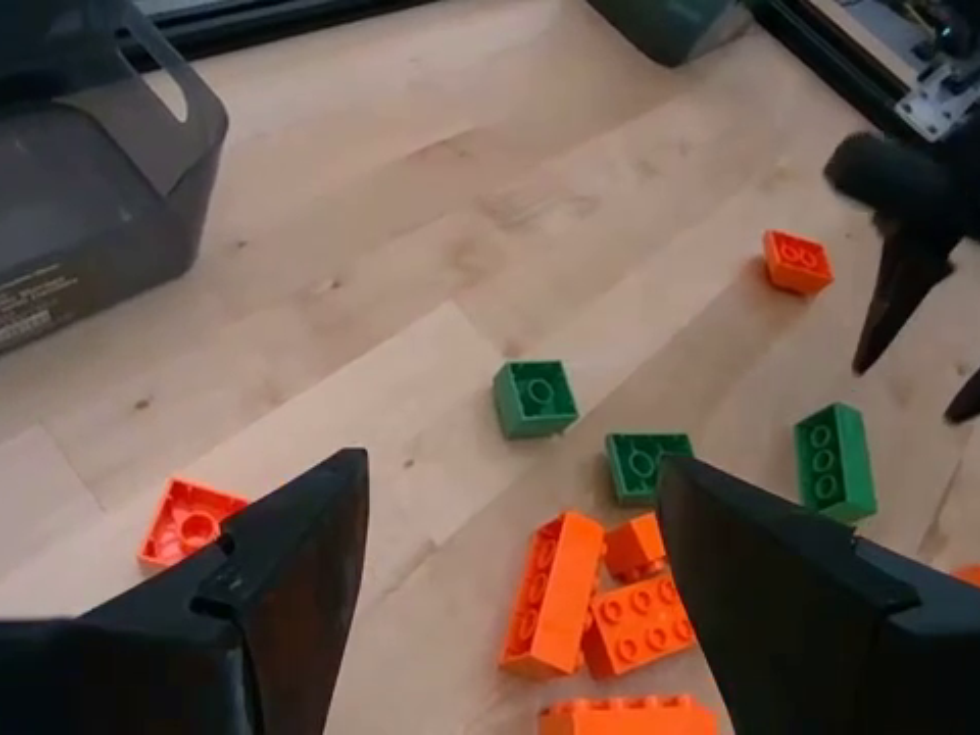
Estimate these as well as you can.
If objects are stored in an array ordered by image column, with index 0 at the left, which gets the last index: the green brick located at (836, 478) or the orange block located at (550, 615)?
The green brick.
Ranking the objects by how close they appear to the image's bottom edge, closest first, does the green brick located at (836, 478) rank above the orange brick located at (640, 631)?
No.
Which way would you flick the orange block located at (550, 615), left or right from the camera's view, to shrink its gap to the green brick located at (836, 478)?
Right.
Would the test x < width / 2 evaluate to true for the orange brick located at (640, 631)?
No.
